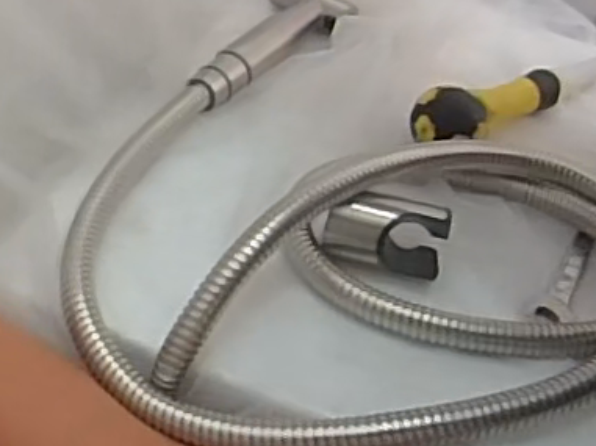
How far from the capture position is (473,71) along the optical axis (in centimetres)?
51.4

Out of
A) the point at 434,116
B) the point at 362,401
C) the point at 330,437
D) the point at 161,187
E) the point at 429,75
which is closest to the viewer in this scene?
the point at 330,437

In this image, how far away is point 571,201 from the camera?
42.5cm

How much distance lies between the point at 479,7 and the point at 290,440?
320 mm

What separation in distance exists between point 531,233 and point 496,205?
0.067 feet

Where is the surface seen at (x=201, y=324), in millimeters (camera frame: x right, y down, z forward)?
(-35, 37, 324)

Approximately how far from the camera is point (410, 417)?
1.038 ft

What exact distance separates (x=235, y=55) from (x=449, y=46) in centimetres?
13.0

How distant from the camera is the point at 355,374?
353 mm

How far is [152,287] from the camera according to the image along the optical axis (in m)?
0.360

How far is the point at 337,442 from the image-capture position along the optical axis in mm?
312

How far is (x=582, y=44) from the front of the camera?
1.804ft

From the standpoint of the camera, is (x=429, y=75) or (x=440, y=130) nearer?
(x=440, y=130)

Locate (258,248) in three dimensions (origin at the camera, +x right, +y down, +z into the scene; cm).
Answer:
(-1.5, 0.9, 33.3)

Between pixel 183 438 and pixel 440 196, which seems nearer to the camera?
pixel 183 438

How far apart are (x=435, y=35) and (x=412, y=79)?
0.119ft

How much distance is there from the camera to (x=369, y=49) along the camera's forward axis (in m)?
0.486

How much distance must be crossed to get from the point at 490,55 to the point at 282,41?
5.00 inches

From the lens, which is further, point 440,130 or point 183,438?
point 440,130

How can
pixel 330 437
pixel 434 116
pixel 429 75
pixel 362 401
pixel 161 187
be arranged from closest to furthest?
pixel 330 437 → pixel 362 401 → pixel 161 187 → pixel 434 116 → pixel 429 75

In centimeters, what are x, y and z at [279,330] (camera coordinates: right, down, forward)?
(-0.8, 4.3, 35.8)

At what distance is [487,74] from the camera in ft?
1.700
